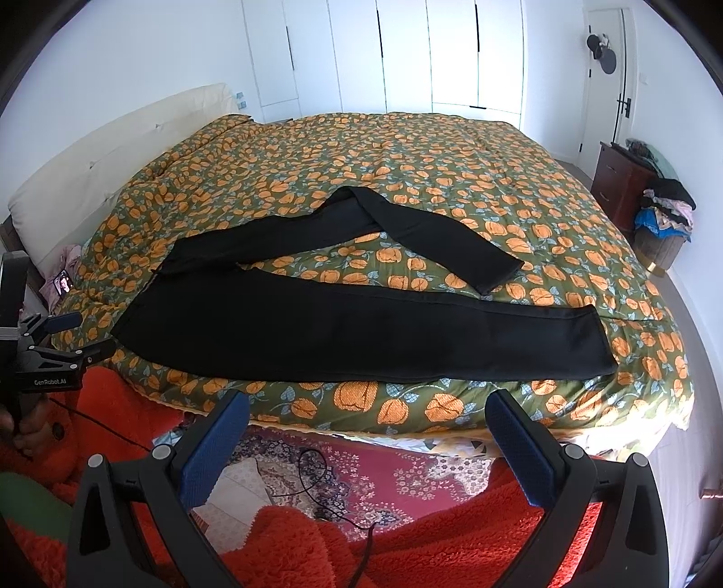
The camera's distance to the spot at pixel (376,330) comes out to 36.3 centimetres.
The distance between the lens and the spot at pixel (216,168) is 100.6 centimetres.
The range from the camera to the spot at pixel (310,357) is 34.1 centimetres.
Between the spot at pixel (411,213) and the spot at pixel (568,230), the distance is 37.5 centimetres.
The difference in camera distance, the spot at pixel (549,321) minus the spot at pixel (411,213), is -20.9 centimetres.
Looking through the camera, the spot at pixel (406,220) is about 54.0 centimetres away.
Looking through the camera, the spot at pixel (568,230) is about 49.6 centimetres away.
